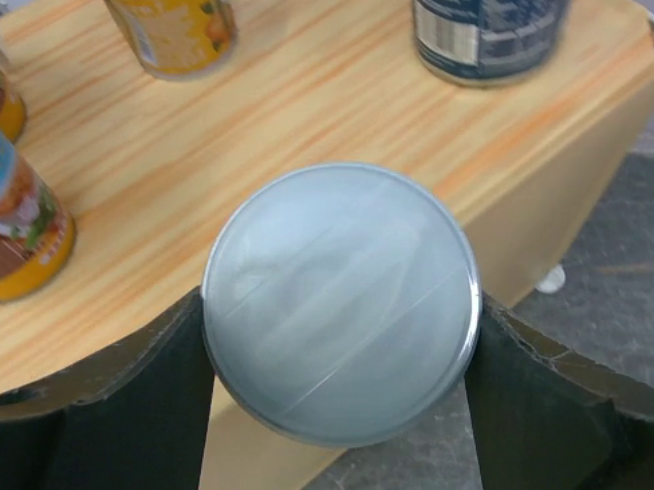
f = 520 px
what is distance of point column 311, row 293 to the camera
No need to be exact.

12 cm.

How far away from the viewer does point column 8, row 109 sit? No need to be exact.

30 cm.

Along the viewing direction, how far away is point column 603, row 75? No need to be exact.

27 cm.

Estimate depth: point column 122, row 284. No need to be exact.

26 cm.

Estimate depth: point column 442, row 12. No need to be exact.

25 cm.

How much distance separates the camera from point column 492, row 398? No need to be exact.

11 cm.

Point column 527, row 68 is how far from the camera? No need to be exact.

27 cm.

